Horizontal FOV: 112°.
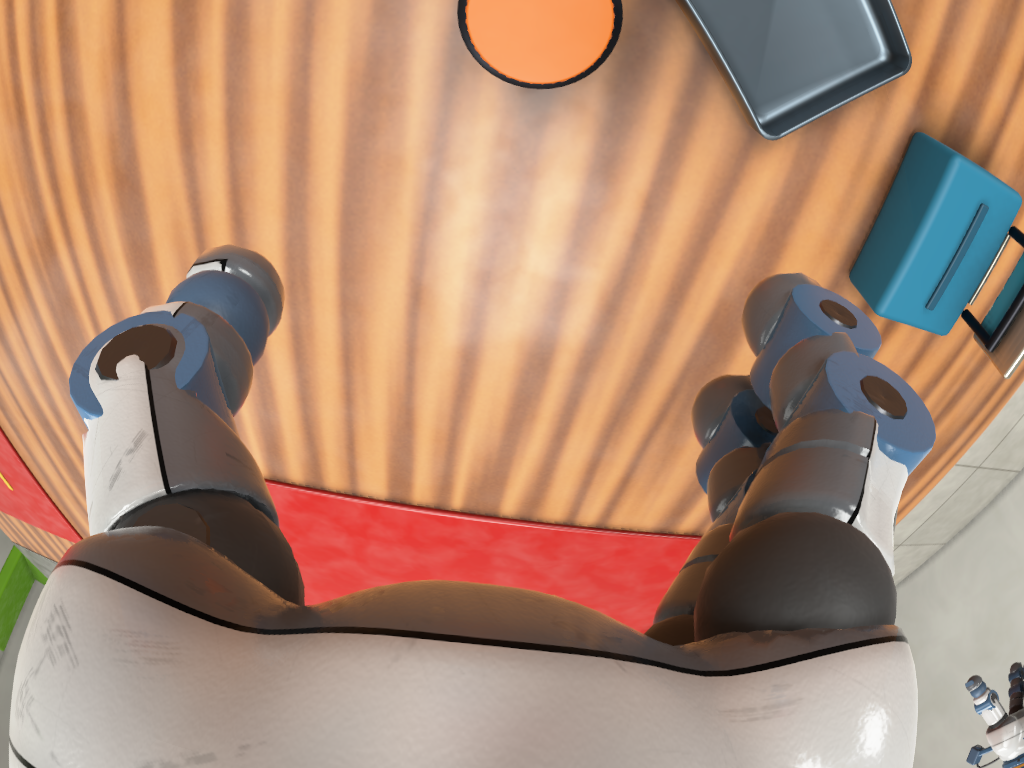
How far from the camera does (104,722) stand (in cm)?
2.7

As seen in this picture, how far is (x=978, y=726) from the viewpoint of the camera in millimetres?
1403

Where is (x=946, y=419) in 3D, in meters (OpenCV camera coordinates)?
(0.441, 0.036, 0.406)

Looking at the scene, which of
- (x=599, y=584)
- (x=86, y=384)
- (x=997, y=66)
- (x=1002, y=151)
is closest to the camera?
(x=86, y=384)

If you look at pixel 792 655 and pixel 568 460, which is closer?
pixel 792 655

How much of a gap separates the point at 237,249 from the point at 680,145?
0.26 metres

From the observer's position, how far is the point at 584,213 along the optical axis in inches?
12.02

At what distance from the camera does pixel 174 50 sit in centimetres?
23.0

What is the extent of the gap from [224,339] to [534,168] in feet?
0.80

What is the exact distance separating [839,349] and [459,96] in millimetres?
252

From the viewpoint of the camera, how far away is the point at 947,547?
2.01 m

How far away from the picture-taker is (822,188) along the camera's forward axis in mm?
277

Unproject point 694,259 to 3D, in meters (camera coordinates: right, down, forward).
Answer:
(0.118, -0.081, 0.321)

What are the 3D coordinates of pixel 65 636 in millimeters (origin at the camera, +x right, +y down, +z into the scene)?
(-38, 21, 29)

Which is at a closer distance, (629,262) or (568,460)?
(629,262)

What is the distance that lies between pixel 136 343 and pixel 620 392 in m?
0.36

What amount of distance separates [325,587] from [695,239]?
0.65 meters

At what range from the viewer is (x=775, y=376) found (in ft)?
0.29

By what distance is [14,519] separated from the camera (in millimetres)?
742

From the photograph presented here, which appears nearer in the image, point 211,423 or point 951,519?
point 211,423

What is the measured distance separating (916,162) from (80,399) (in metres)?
0.39

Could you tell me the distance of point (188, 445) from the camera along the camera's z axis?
0.198ft

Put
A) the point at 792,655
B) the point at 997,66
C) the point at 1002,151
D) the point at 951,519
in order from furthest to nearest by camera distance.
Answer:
1. the point at 951,519
2. the point at 1002,151
3. the point at 997,66
4. the point at 792,655
